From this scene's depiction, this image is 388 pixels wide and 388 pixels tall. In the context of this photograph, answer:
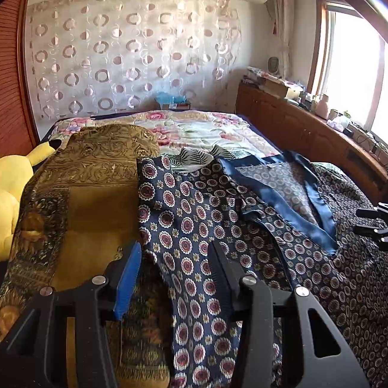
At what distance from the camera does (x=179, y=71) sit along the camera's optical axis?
1.61 meters

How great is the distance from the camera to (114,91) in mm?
1495

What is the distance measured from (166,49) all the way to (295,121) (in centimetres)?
138.6

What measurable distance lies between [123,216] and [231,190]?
158mm

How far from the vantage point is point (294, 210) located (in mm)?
252

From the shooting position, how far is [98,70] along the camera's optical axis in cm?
128.0

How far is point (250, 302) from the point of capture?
62 mm

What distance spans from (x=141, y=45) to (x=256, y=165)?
177.5 cm

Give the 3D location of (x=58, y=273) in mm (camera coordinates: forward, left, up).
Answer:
(105, 105, -63)

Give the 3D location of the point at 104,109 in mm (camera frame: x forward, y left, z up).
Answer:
(1570, 889, 877)

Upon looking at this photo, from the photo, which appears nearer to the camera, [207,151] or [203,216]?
[203,216]

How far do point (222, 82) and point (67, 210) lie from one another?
215.3cm

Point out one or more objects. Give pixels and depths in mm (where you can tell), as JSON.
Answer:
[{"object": "floral quilt", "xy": [202, 131], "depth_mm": 1086}, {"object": "window", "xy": [358, 59]}]

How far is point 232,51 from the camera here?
5.147 ft

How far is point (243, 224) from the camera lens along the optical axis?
214 millimetres

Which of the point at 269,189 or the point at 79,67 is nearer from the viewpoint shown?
the point at 269,189

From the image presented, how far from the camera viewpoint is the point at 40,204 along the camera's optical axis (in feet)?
0.43
